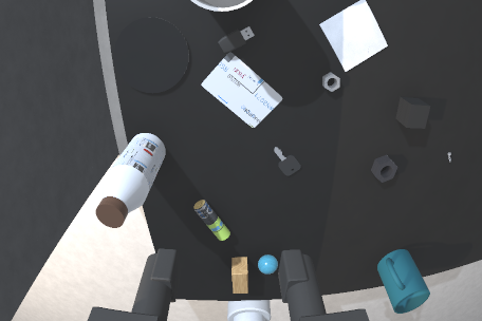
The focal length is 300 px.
[request] Is the spot at pixel (328, 112) still farther away than 30 centimetres along the line the tool tip is pointing?
A) Yes
B) No
[reply] B
[request] How far are the gripper fingertips from the USB stick located at (235, 39)?
A) 11.1 centimetres
B) 25.7 centimetres
C) 39.2 centimetres
D) 16.9 centimetres
[reply] B
[request] The tile located at (354, 34) within 16 centimetres of the fingers' ends?
A) No
B) Yes
[reply] A
[request] Which is closer to the manipulator's fingertips, the bottle located at (130, 178) or the key located at (288, 163)?
A) the key
B) the bottle
[reply] B
[request] The card located at (241, 90) is the target. How far do I shift sideways and vertically to align? In cm, please.
[reply] right: 1.3 centimetres / up: 0.4 centimetres
[request] In which lateral direction, left or right, does the nut located at (334, 85) sit relative to the gripper?
A) right
B) left
[reply] A
[request] Give the distance from the end effector fingertips to the battery located at (211, 220).
A) 9.4 centimetres
B) 30.7 centimetres
C) 5.2 centimetres
D) 17.0 centimetres
[reply] B
[request] How far from the tips of my gripper is the spot at pixel (313, 151)?
A) 72.3 centimetres
B) 29.3 centimetres
C) 113.5 centimetres
D) 46.1 centimetres
[reply] B
